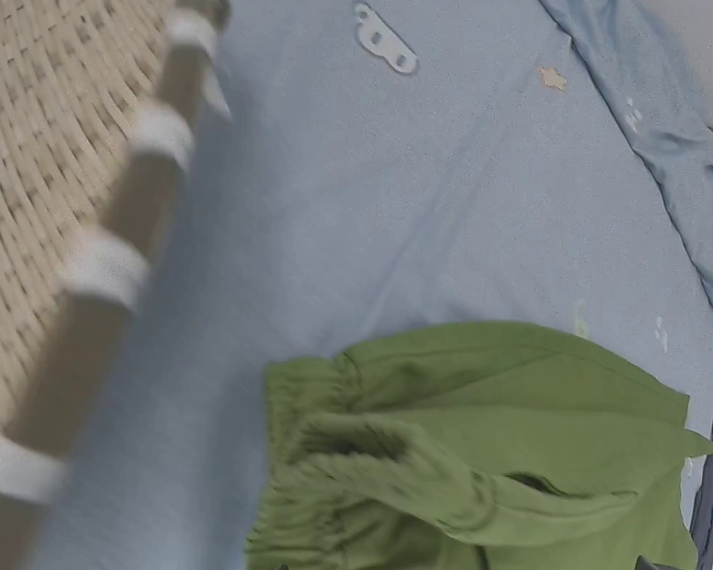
depth of the point at (141,538): 102 mm
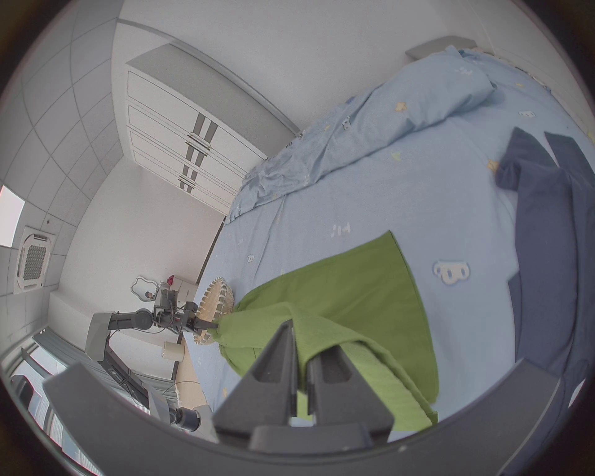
depth of the point at (188,240): 2875 mm
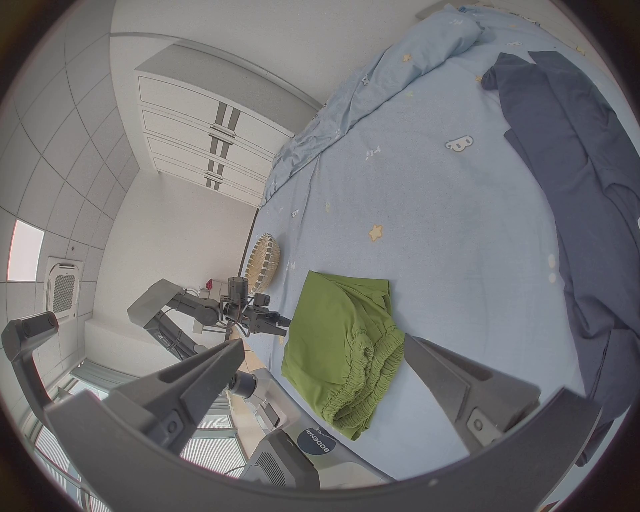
depth of the point at (194,329): 2658 mm
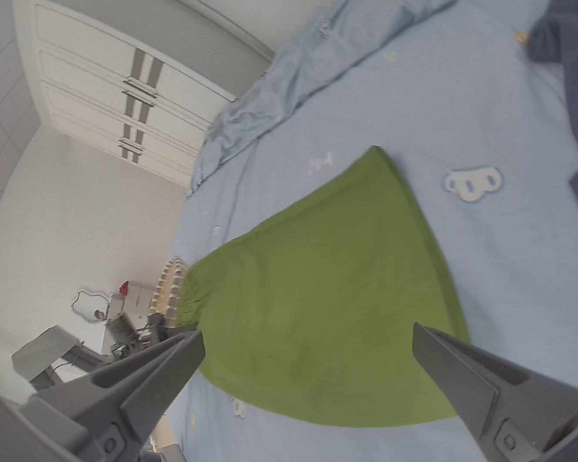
depth of the point at (395,60): 284 mm
